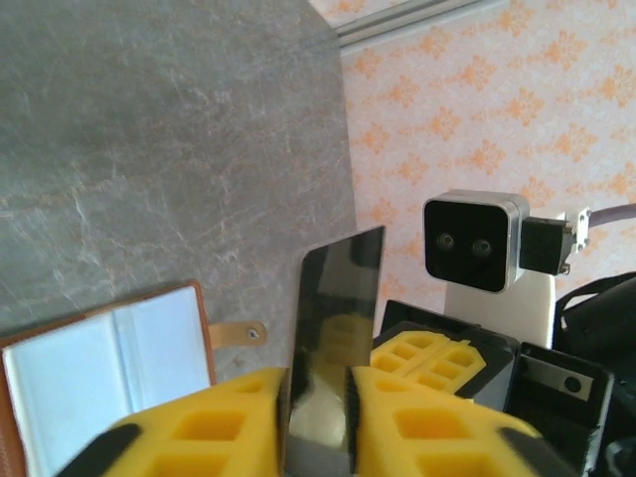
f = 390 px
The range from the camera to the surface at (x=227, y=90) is 39.1cm.
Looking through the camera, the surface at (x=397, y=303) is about 21.0cm away.
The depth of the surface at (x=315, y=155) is 56.6cm.
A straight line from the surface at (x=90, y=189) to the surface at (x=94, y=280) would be 5.9cm long.
